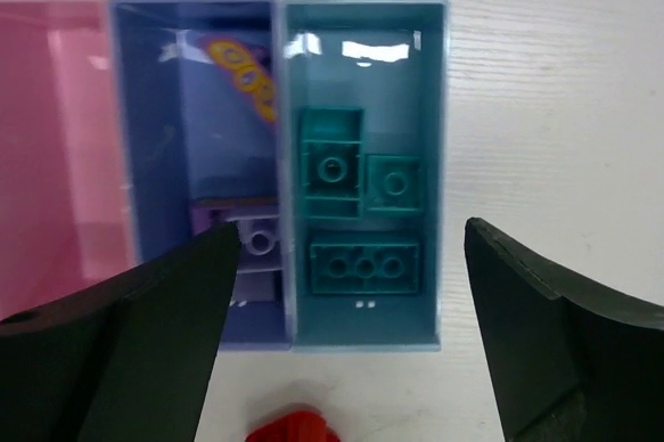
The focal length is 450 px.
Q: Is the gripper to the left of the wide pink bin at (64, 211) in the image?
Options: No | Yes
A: No
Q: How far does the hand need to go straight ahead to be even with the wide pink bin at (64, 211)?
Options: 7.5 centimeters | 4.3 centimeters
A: 7.5 centimeters
